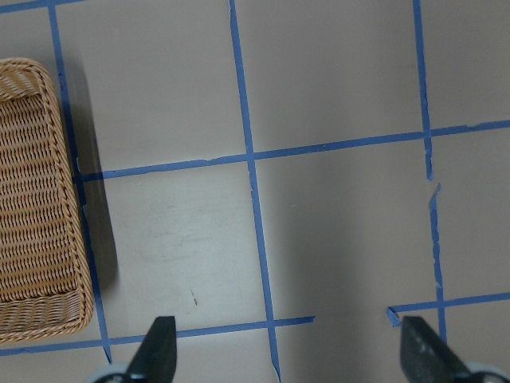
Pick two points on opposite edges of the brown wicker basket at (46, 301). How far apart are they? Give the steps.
Real span: about 32.3 cm
Edges: (46, 71), (46, 337)
Span in the image = 337 - 71 = 266 px
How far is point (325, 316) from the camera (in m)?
0.523
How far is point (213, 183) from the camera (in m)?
0.508
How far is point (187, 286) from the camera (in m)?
0.522
